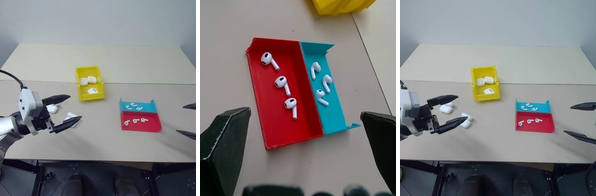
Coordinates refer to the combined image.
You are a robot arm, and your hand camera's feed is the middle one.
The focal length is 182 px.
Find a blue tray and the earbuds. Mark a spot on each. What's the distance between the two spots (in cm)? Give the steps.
Blue tray: pixel (331, 111), depth ~ 29.5 cm
Earbuds: pixel (285, 84), depth ~ 26.4 cm
Gap across the image ~ 8.3 cm
Depth gap = 29.5 - 26.4 = 3.1 cm
Total distance = sqrt(gap across the image**2 + depth gap**2) = sqrt(8.3**2 + 3.1**2) = 8.9 cm
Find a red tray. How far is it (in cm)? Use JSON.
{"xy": [259, 99], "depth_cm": 24.4}
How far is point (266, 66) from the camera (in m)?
0.264
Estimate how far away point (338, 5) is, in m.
0.337
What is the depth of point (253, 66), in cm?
25.5
